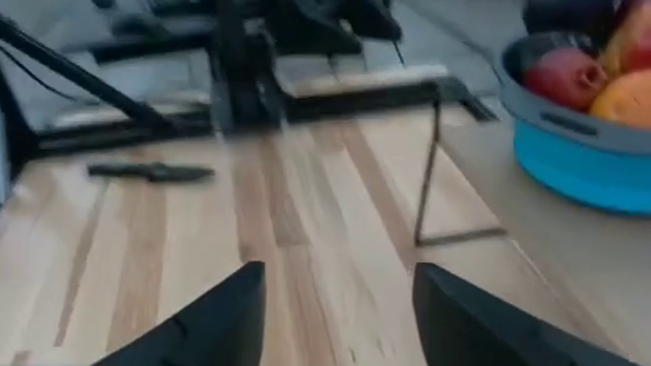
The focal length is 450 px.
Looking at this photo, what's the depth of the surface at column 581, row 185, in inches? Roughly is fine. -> Around 12 inches.
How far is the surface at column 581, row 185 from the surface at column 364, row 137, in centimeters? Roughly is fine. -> Approximately 43 centimeters.
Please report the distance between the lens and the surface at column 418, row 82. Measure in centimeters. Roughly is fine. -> About 85 centimeters from the camera.
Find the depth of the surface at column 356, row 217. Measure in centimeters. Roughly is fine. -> Depth: 56 centimeters.
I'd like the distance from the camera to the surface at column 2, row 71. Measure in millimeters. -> The depth is 602 millimeters.
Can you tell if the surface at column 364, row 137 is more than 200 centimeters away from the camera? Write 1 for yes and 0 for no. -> 0
